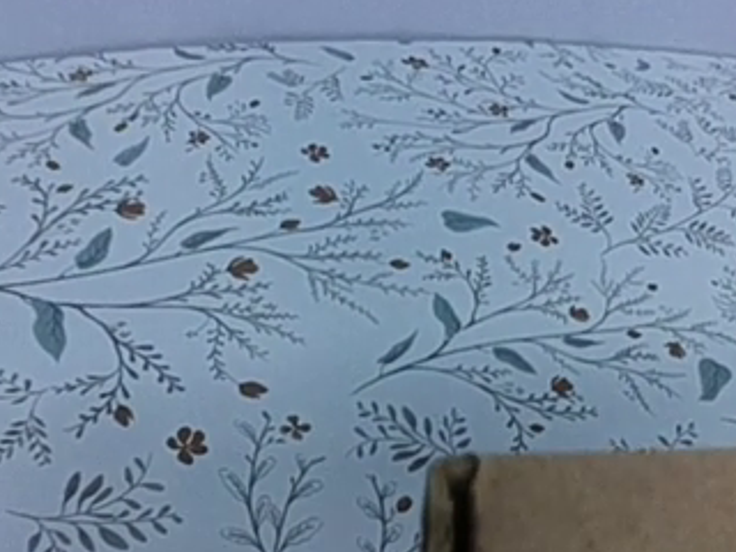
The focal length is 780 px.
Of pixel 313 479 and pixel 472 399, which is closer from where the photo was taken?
pixel 313 479

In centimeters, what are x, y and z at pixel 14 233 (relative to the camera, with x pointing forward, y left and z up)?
(38.1, 18.3, 2.4)

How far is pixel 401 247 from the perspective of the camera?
41.4cm

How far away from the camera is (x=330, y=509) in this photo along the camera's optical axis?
0.976ft

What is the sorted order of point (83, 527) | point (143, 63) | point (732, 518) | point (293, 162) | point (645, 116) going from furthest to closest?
point (645, 116)
point (143, 63)
point (293, 162)
point (83, 527)
point (732, 518)

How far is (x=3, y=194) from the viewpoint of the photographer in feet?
1.31

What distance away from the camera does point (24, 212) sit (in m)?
0.39

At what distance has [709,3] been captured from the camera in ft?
2.16

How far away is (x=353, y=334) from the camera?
1.199ft

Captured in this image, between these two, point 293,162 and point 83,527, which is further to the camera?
point 293,162

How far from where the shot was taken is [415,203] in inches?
17.49

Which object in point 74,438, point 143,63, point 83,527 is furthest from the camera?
point 143,63

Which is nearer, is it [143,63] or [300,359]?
[300,359]

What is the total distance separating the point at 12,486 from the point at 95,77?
301mm

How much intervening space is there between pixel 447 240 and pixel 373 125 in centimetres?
11.3

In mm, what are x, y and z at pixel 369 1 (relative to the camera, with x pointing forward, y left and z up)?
(565, 2, 206)

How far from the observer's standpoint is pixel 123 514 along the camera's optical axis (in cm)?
28.3

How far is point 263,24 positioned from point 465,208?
0.728ft

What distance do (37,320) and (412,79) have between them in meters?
0.32

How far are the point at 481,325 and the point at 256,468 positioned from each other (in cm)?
13.7

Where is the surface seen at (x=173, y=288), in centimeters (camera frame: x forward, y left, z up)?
(37.0, 9.3, -0.5)

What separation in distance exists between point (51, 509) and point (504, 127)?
0.38 m

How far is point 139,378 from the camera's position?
0.33m
